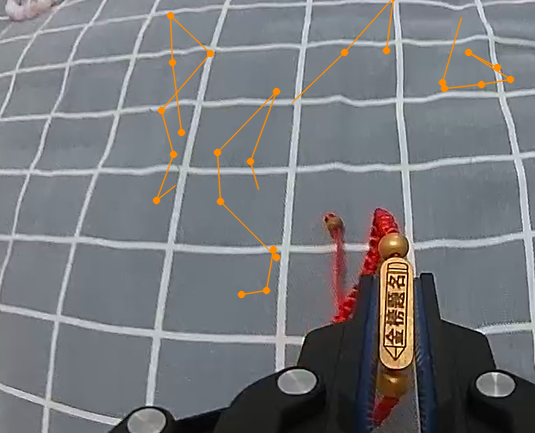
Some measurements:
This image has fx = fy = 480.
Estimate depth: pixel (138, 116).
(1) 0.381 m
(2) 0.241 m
(2)
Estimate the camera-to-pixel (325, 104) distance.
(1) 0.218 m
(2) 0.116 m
(1)
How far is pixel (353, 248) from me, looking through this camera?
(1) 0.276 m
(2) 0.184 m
(2)
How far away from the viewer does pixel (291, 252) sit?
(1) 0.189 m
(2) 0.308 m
(1)
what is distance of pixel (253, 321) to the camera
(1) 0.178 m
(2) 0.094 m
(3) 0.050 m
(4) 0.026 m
(1)
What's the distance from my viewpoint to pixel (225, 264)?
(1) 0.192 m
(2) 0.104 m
(1)
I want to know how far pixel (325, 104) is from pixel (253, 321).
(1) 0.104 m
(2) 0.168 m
(1)
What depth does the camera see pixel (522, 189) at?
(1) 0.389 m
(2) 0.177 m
(2)
